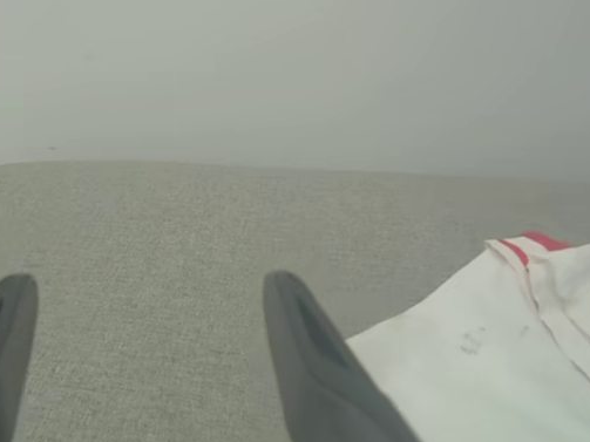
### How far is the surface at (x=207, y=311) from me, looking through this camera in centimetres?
~28.3 cm.

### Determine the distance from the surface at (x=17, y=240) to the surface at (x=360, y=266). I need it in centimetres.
~21.1 cm.

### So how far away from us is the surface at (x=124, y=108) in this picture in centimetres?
~61.8 cm.

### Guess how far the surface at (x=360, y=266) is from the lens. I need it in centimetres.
~32.5 cm.

